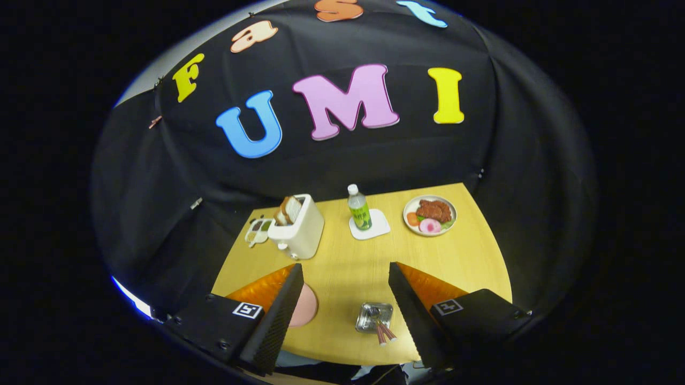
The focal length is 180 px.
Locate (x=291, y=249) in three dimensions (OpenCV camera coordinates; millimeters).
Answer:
(-185, 193, 544)

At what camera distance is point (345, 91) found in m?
0.51

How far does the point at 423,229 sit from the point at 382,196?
11.32 inches

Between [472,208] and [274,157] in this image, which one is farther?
[274,157]

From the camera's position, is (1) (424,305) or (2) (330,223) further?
(2) (330,223)

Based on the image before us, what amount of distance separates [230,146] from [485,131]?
4.053 ft

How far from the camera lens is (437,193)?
0.69 metres

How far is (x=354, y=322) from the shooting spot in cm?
36.6

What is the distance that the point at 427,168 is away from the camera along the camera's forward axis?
0.74 meters

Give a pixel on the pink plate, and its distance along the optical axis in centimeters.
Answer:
(305, 306), 42.9 centimeters

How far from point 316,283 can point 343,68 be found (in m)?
0.84

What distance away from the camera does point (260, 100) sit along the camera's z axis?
529 mm

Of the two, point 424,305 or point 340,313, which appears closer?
point 424,305

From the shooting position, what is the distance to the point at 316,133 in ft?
2.12

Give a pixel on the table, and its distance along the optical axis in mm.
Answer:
[342,256], 574 mm

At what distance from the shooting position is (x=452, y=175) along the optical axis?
75.5cm

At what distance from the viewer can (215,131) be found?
626 millimetres

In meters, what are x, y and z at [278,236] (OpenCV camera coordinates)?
(-0.220, 0.132, 0.516)

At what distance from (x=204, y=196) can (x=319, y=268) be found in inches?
38.36

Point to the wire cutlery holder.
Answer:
(374, 316)
